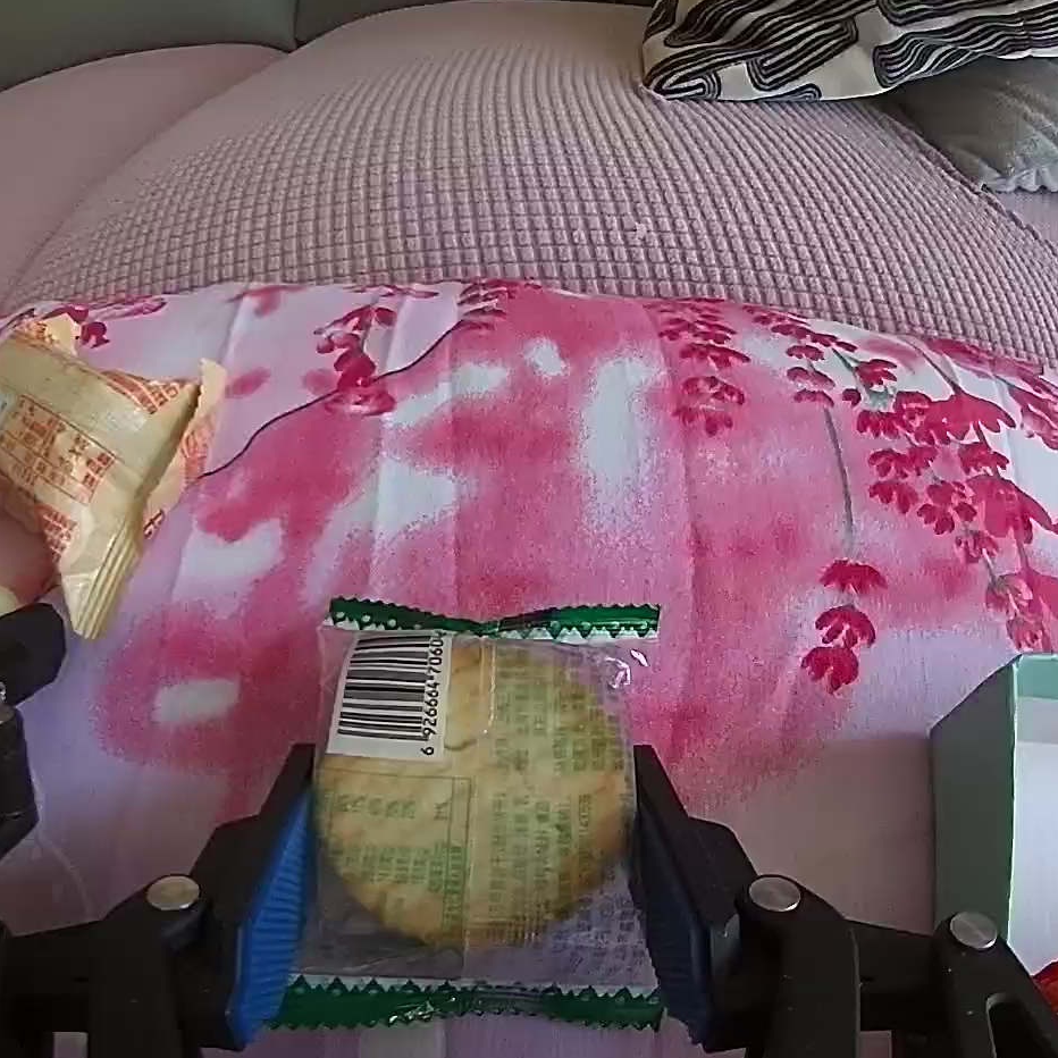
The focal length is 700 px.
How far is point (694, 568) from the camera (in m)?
0.143
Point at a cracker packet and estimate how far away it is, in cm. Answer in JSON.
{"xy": [473, 772], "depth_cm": 10.1}
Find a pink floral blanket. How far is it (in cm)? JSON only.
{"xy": [846, 517], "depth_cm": 14.7}
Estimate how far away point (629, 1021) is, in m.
0.095
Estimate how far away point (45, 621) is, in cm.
13.1
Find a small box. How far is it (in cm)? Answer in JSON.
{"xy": [1041, 767], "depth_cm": 10.7}
